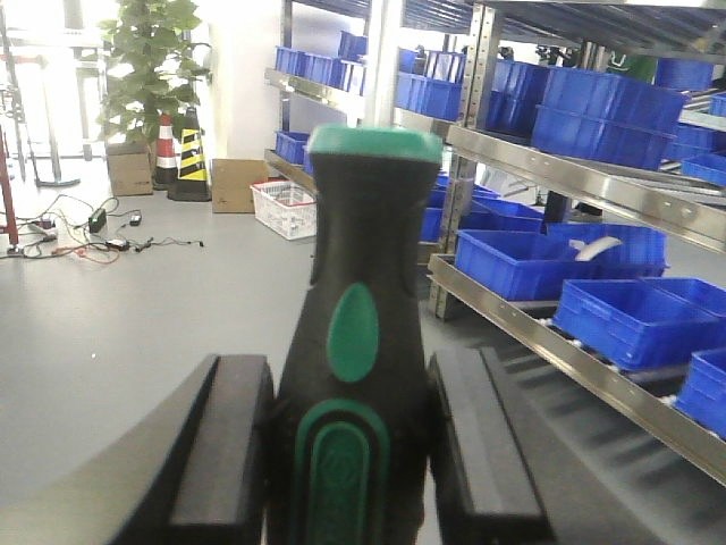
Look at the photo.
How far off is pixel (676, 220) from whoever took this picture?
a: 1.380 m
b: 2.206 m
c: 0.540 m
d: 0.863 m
a

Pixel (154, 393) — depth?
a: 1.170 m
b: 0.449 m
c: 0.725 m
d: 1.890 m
d

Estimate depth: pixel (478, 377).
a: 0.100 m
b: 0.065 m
a

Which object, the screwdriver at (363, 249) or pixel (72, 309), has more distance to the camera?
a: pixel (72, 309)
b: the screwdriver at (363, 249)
a

